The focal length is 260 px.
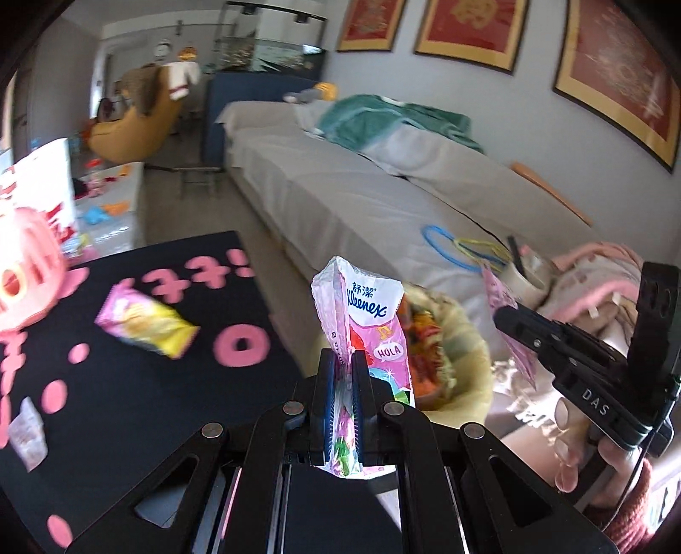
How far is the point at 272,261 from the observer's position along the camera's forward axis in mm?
1191

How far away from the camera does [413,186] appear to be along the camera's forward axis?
44.22 inches

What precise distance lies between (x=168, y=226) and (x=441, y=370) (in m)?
1.507

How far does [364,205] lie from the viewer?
2.704ft

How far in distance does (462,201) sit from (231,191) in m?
1.463

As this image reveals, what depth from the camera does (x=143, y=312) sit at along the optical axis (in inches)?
9.43

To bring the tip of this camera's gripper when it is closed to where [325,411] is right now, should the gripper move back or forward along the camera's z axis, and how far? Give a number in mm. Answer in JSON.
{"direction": "back", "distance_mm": 57}

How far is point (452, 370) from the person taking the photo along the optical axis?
0.310m

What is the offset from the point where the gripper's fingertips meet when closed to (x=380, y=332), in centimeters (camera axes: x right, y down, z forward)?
(2.3, -0.9, 2.0)

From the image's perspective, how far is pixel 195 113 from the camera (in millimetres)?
2787

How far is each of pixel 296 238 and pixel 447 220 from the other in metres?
0.582

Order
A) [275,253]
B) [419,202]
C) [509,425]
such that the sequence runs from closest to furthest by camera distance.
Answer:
[509,425] < [419,202] < [275,253]

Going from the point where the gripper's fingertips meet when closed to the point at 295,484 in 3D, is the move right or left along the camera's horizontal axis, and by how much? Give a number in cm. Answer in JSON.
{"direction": "left", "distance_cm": 4.1}

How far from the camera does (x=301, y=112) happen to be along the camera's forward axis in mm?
1719

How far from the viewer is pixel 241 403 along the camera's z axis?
0.741 ft

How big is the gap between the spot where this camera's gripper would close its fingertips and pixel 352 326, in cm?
2.0

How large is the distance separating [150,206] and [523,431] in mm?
2069

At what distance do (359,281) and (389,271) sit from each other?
50.3cm

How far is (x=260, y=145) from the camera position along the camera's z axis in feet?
4.099

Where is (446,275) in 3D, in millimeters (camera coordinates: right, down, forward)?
(257, -31, 609)

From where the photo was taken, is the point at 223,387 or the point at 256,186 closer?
the point at 223,387

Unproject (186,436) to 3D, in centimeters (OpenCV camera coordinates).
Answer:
(-14.4, 13.8, 18.4)

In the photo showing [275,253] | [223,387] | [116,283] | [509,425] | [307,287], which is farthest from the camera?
[275,253]

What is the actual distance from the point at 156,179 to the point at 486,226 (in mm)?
2303

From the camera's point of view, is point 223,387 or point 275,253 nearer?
point 223,387

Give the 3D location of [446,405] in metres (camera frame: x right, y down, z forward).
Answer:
(0.122, 0.136, 0.266)
